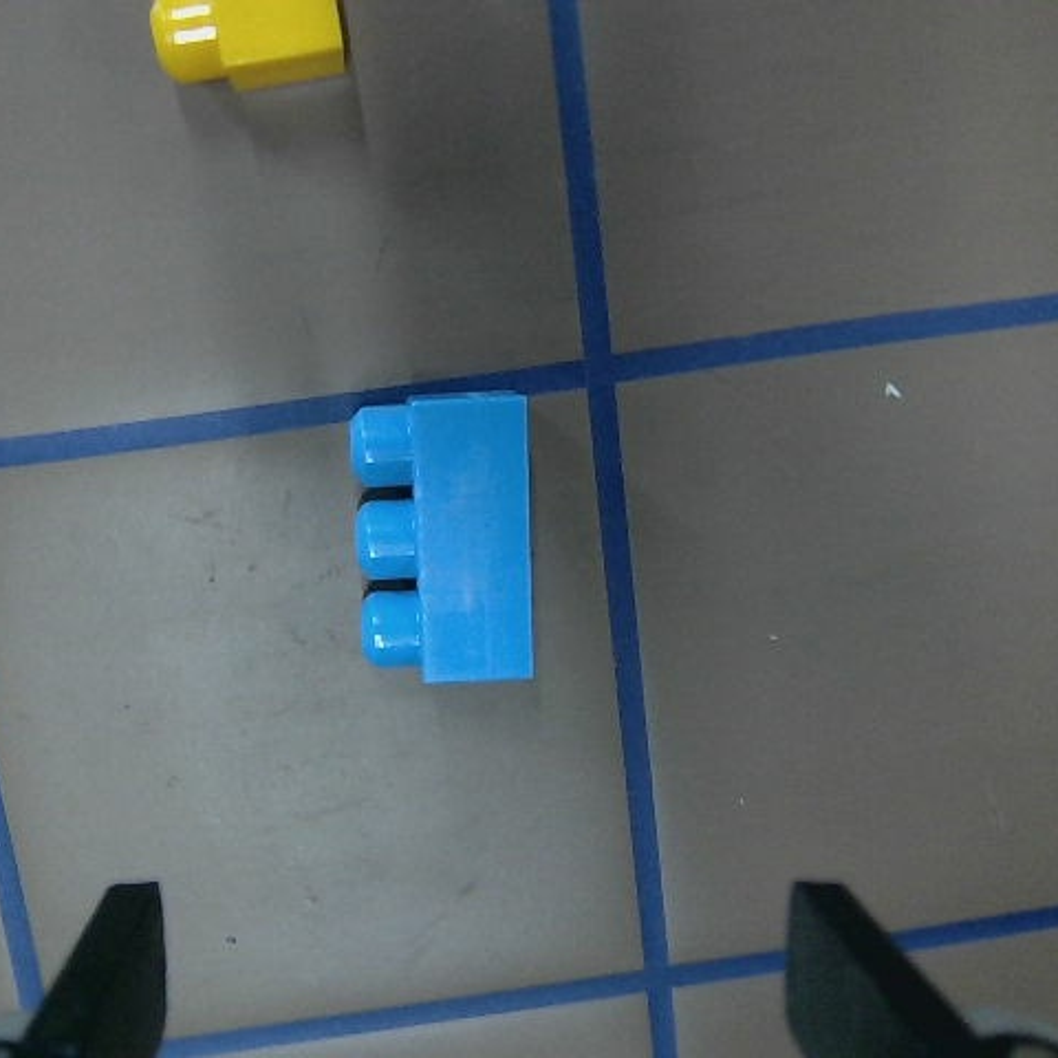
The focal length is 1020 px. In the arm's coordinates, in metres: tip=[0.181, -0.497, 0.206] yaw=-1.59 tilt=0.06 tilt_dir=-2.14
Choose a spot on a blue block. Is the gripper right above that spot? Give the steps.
Blue block: pixel (457, 450)
Where the gripper would land: (416, 627)
Gap right in the image ≈ 0.014 m
Gap up in the image ≈ 0.059 m
Image right, in the arm's axes = (cos(yaw), sin(yaw)) = (cos(-1.59), sin(-1.59)) = (-0.019, -1.000)
Image up, in the arm's axes = (-sin(yaw), cos(yaw)) = (1.000, -0.019)
Move = gap right × image right + gap up × image up = 0.014 × (-0.019, -1.000) + 0.059 × (1.000, -0.019) = (0.059, -0.015) m
Goal = tip + move = (0.181, -0.497) + (0.059, -0.015) = (0.240, -0.512) m
Distance to move = √(0.059² + (-0.015)²) = 0.061 m
Lined up (within 0.02 m)? 0.061 ≥ 0.02, so no
